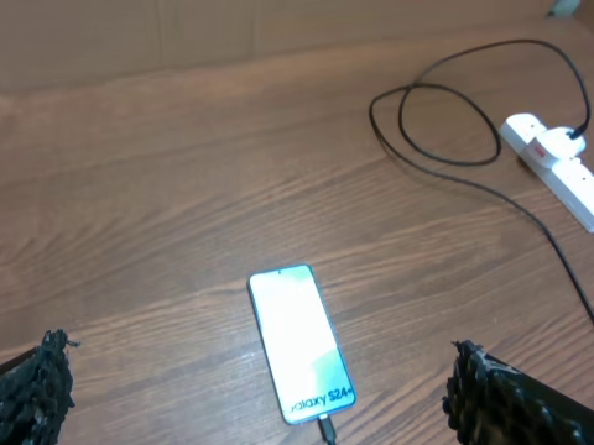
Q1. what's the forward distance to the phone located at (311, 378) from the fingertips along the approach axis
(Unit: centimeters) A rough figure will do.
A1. approx. 22 centimeters

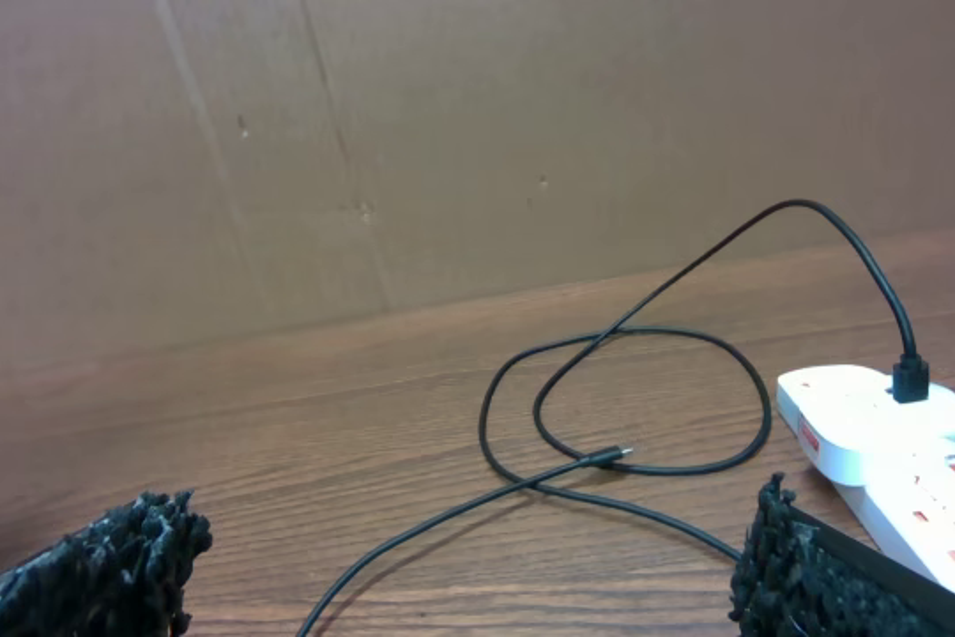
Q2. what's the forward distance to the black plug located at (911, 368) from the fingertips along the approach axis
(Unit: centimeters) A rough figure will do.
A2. approx. 17 centimeters

